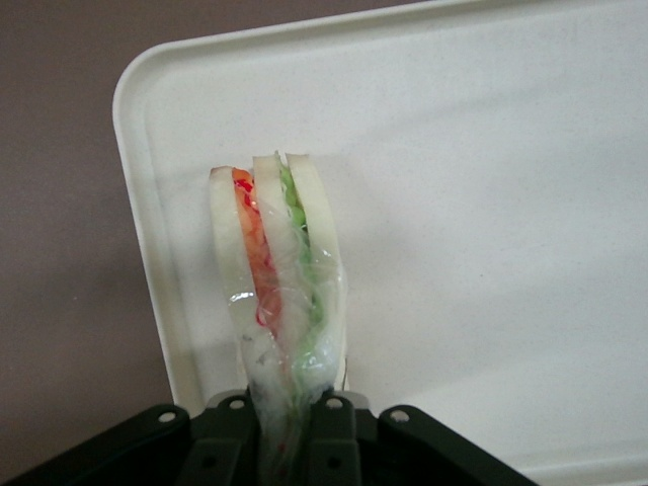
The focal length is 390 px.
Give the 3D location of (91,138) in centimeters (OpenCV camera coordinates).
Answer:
(-12.4, -5.8, 20.6)

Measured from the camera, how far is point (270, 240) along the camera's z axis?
0.133m

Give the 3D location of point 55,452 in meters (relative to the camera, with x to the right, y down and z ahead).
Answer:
(-0.160, 0.120, 0.231)

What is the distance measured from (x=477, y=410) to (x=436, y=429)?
0.139 m

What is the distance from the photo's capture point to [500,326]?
0.216m

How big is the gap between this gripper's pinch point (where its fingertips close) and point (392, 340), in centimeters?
7.2

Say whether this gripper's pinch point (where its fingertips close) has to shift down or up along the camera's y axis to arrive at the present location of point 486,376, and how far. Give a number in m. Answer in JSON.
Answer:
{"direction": "down", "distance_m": 0.020}

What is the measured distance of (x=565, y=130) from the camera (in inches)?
7.95

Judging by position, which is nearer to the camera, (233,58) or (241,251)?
(241,251)

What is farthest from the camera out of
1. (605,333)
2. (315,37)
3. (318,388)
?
(605,333)

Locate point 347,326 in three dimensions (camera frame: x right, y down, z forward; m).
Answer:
(0.012, 0.043, 0.216)

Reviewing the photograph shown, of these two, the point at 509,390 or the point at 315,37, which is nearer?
the point at 315,37

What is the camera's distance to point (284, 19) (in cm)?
19.7

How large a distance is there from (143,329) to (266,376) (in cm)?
13.2

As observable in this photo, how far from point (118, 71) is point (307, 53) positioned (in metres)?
0.098

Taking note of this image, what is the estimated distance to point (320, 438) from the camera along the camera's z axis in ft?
0.312

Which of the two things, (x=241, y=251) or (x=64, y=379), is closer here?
(x=241, y=251)

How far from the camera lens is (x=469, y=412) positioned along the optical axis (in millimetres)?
223

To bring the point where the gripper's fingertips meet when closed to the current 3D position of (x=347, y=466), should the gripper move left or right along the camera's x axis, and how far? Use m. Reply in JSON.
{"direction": "right", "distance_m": 0.017}

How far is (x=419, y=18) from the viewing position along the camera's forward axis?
0.193 meters

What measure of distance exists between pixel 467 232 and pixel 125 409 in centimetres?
21.8

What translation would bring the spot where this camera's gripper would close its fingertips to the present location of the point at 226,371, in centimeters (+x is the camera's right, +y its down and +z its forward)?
(-4.4, 1.6, 5.6)

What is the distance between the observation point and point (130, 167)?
7.85 inches

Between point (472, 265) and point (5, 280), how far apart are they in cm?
25.7

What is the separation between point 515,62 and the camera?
197mm

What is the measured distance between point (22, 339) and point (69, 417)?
0.052 meters

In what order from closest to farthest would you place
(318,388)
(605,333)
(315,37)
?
(318,388)
(315,37)
(605,333)
